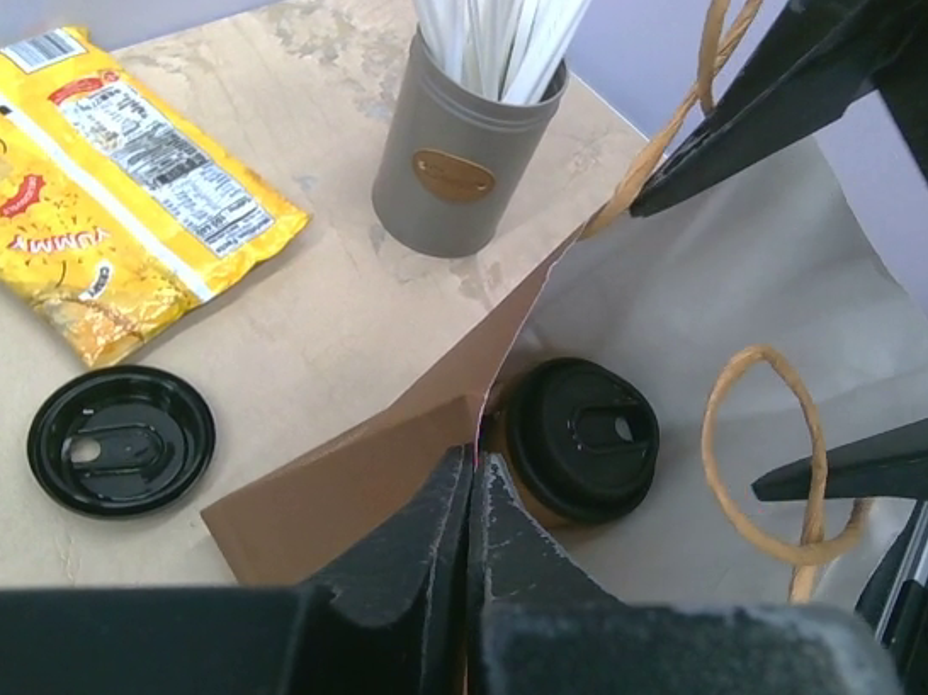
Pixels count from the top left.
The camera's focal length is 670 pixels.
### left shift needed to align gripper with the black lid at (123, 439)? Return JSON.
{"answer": true}

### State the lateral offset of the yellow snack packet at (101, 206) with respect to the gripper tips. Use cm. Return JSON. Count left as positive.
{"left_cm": 24.9}

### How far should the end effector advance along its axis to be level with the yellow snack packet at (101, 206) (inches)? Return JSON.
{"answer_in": 10.6}

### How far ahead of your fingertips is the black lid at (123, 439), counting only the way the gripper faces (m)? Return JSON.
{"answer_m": 0.134}

